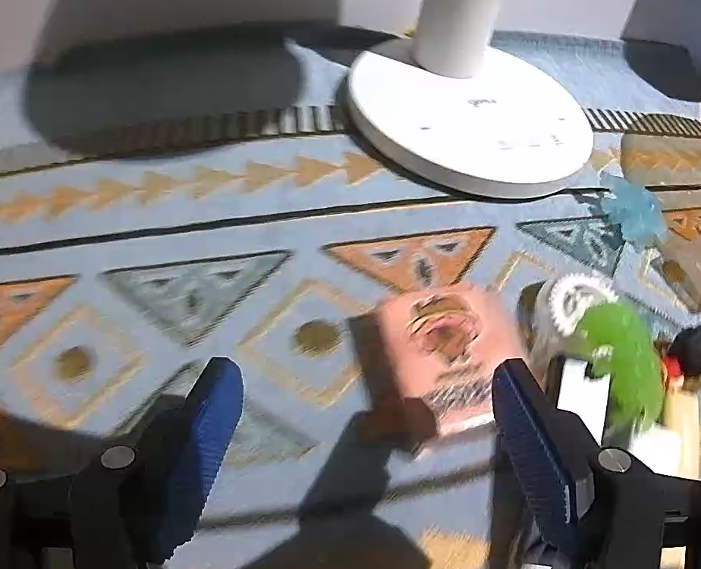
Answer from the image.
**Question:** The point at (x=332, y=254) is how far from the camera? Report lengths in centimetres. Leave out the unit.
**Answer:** 20.3

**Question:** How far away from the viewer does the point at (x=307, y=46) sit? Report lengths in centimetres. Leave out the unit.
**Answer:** 30.3

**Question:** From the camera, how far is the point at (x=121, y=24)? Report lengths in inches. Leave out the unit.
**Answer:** 10.4

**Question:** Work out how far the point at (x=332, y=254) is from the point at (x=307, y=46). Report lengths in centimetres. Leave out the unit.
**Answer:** 18.8

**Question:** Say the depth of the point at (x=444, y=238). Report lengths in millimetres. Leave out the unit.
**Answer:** 215

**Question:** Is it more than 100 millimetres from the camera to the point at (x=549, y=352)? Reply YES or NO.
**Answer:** YES.

